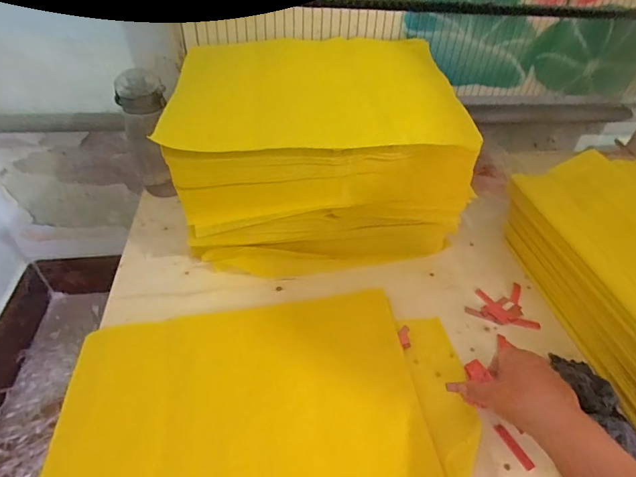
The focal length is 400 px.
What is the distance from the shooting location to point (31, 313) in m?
0.975

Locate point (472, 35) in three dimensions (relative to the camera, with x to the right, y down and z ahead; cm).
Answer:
(26.3, -34.3, 67.1)

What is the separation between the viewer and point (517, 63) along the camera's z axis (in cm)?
71.6

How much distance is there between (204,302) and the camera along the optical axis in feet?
1.779

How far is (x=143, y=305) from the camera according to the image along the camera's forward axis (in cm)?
53.8

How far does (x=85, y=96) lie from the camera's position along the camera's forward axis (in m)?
0.746

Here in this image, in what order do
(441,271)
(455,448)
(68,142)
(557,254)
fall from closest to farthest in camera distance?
(455,448)
(557,254)
(441,271)
(68,142)

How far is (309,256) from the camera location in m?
0.585

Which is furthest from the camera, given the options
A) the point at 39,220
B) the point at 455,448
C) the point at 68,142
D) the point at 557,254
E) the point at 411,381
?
the point at 39,220

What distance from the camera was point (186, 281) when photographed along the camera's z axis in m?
0.568

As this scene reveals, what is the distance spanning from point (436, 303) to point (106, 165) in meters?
0.713

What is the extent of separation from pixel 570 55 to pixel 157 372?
2.776 ft

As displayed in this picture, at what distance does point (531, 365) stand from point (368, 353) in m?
0.167

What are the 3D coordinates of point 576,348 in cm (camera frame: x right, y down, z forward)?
(32.5, 13.8, 49.0)

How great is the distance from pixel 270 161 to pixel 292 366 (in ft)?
0.748

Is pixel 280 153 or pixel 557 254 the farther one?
pixel 557 254

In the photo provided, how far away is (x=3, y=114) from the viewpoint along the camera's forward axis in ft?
2.498

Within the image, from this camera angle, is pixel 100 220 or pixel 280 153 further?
pixel 100 220

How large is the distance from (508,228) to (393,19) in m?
0.380

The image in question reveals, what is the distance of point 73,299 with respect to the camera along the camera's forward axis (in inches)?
41.34

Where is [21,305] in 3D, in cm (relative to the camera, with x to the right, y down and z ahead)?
(-66.2, 15.0, 94.8)

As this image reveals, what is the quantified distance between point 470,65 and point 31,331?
1.092 metres

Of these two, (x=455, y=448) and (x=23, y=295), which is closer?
(x=455, y=448)
